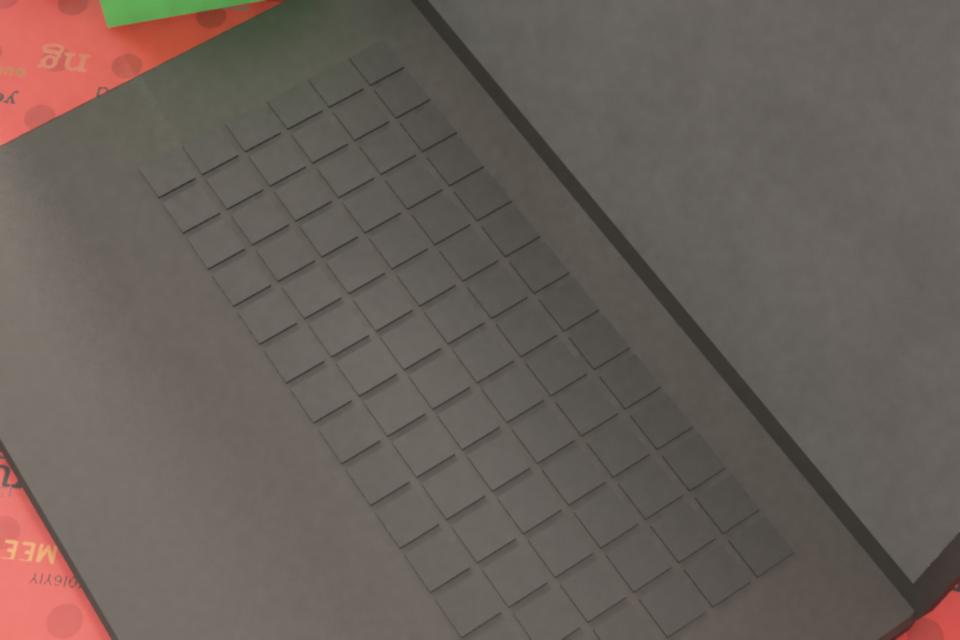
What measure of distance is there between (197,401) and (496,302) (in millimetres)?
114

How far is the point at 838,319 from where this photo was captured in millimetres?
564

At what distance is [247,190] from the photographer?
26.03 inches

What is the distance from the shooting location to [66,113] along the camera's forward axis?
2.230ft

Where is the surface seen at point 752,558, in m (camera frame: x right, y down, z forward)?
(0.093, 0.081, 0.589)

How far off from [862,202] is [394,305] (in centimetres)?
18.2

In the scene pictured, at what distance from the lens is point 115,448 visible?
2.002 feet

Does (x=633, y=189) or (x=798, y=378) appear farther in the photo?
(x=633, y=189)

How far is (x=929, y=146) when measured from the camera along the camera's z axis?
1.669ft

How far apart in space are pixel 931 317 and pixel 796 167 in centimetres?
6.6

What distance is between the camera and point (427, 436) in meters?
0.611

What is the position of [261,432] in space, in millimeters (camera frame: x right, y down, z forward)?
(-77, 40, 613)

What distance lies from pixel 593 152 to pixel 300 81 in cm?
12.7

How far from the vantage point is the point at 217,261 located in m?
0.646

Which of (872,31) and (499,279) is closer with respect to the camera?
(872,31)

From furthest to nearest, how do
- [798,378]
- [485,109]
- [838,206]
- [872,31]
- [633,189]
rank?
1. [485,109]
2. [633,189]
3. [798,378]
4. [838,206]
5. [872,31]

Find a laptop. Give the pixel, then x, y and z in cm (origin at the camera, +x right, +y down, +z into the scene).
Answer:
[500,324], at (0.7, 0.2, 63.3)

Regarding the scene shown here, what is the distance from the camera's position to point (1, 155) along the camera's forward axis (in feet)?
2.199
